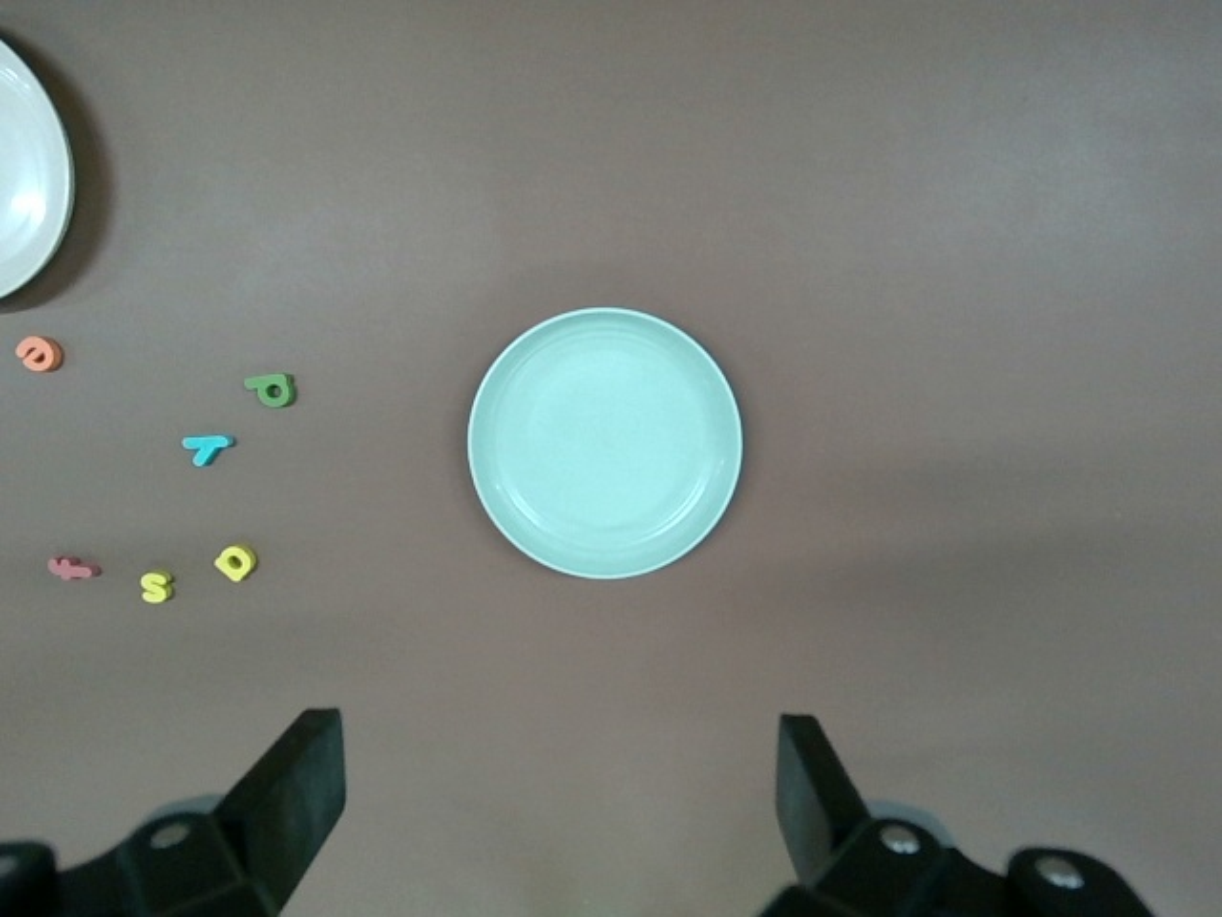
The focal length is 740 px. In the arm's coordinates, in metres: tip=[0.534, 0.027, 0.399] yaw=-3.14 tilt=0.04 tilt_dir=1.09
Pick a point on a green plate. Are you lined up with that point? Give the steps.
Green plate: pixel (604, 444)
Where the gripper would land: (607, 458)
Error right in the image ≈ -0.002 m
Error up in the image ≈ 0.011 m
Image right, in the arm's axes = (cos(yaw), sin(yaw)) = (cos(-3.14), sin(-3.14)) = (-1.000, -0.002)
Image up, in the arm's axes = (-sin(yaw), cos(yaw)) = (0.002, -1.000)
Move = error right × image right + error up × image up = -0.002 × (-1.000, -0.002) + 0.011 × (0.002, -1.000) = (0.002, -0.011) m
Target = tip + move = (0.534, 0.027) + (0.002, -0.011) = (0.536, 0.016) m
Distance to move = √(0.002² + (-0.011)²) = 0.011 m
Lined up (within 0.02 m)? 0.011 < 0.02, so yes
